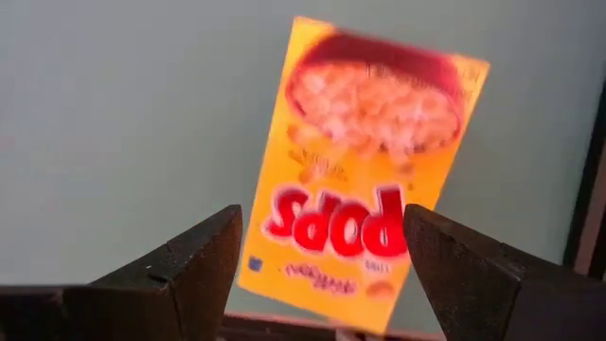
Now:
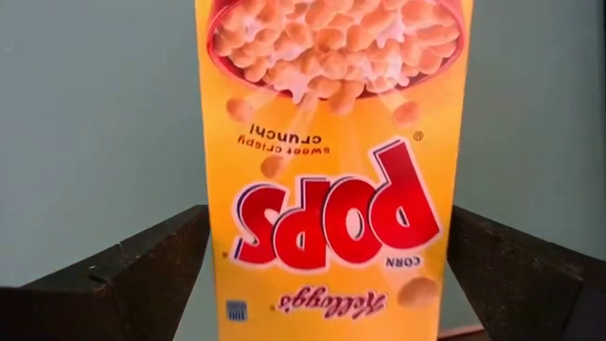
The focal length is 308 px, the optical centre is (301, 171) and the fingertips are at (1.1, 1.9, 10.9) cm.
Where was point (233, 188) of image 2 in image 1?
[276, 183]
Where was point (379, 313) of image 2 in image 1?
[350, 294]
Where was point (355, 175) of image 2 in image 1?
[360, 200]
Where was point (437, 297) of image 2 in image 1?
[393, 300]
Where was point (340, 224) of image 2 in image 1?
[340, 230]
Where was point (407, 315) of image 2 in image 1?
[369, 303]
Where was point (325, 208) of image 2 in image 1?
[333, 216]
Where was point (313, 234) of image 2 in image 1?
[320, 230]
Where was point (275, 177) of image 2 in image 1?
[305, 185]
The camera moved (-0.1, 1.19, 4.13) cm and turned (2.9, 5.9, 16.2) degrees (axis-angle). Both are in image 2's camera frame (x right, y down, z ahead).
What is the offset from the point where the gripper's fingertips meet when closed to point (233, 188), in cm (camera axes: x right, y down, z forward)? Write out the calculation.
Same point in image 1: (276, 183)
Lens distortion: small
Corrected for the turn = (276, 183) rotated by (-2.9, -5.9, -16.2) degrees = (251, 210)
Disparity in y = 210 − 188 = 22 px
Pixels from centre = 210 − 171 = 39 px
Depth = (focal length × move down − pixels from centre × move ahead) / disparity = (308 × 1.19 − 39 × 4.13) / 22 = (366.52 − 161.07) / 22 = 205.45 / 22 = 9.3 cm
Right of the camera = (x − centre x) × depth / focal length = (233 − 301) × 9.3 / 308 = -2.1 cm
Down from the camera = (y − centre y) × depth / focal length = (188 − 171) × 9.3 / 308 = 0.5 cm
Offset = (right, down, depth) − fingertips = (-2.1, 0.5, 9.3) − (1.1, 1.9, 10.9) = (-3.2, -1.4, -1.6) cm
Between the fingers? maybe
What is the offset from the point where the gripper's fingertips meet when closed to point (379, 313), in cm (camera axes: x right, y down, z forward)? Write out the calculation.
Same point in image 1: (350, 294)
Lens distortion: small
Corrected for the turn = (350, 294) rotated by (-2.9, -5.9, -16.2) degrees = (353, 296)
Disparity in x = 353 − 379 = -26 px
Pixels from centre = 353 − 301 = 52 px
Depth = (focal length × move right − pixels from centre × move ahead) / disparity = (308 × (-0.1) − 52 × 4.13) / (-26) = (-30.8 − 214.76) / (-26) = -245.56 / (-26) = 9.4 cm
Right of the camera = (x − centre x) × depth / focal length = (379 − 301) × 9.4 / 308 = 2.4 cm
Down from the camera = (y − centre y) × depth / focal length = (313 − 171) × 9.4 / 308 = 4.3 cm
Offset = (right, down, depth) − fingertips = (2.4, 4.3, 9.4) − (1.1, 1.9, 10.9) = (1.3, 2.4, -1.5) cm
Between the fingers? no
